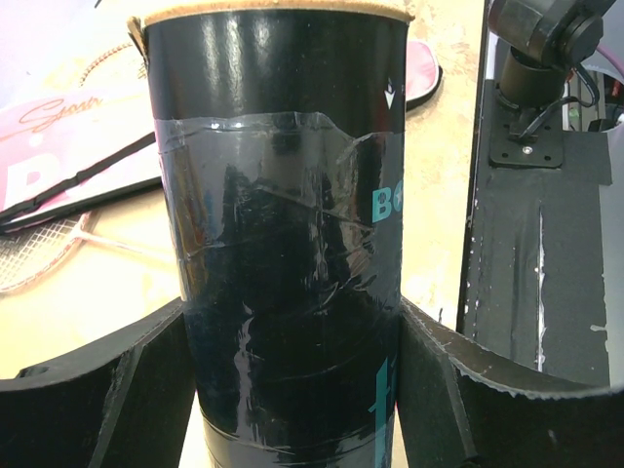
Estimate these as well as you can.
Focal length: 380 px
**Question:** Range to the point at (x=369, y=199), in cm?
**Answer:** about 9 cm

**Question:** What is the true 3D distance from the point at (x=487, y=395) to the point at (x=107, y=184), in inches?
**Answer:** about 20 in

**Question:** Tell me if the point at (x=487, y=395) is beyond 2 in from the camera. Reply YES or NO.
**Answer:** YES

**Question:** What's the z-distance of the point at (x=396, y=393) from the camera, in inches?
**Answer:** about 5 in

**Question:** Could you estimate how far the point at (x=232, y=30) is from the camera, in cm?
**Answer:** about 7 cm

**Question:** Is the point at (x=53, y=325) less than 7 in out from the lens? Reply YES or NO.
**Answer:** NO

